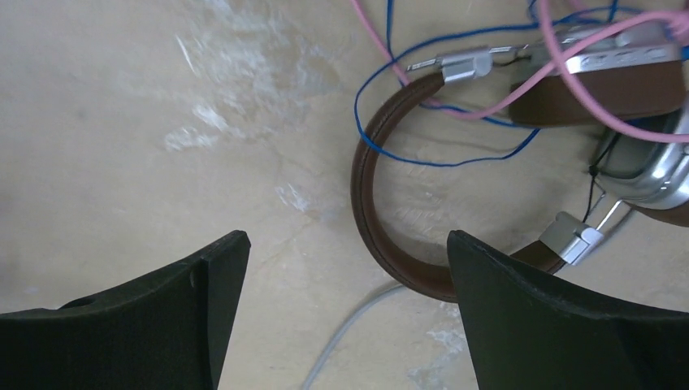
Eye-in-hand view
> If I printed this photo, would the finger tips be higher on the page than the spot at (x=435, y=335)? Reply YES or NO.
YES
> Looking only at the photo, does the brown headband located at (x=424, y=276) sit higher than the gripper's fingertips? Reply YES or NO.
NO
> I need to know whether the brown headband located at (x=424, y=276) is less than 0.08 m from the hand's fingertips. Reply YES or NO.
NO
